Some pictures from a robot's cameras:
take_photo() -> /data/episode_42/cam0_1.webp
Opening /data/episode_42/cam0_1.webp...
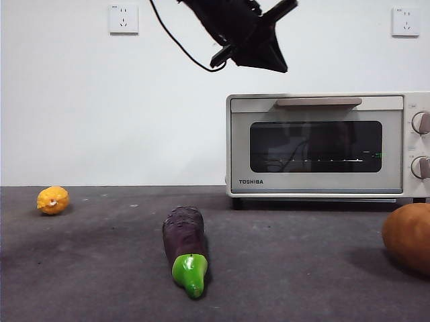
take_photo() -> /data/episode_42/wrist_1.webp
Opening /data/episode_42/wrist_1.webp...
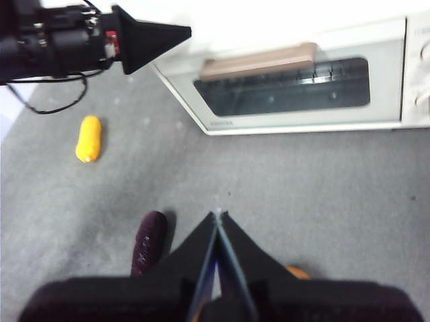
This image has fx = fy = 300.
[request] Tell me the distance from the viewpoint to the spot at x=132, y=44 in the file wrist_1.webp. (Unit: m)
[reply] Approximately 0.310 m
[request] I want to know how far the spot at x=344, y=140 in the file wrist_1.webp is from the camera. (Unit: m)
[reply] Approximately 0.452 m
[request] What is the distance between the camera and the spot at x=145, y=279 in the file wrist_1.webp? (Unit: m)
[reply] Approximately 0.057 m
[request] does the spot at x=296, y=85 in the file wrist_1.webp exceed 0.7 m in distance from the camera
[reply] No
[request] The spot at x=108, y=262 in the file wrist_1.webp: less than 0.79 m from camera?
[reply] Yes
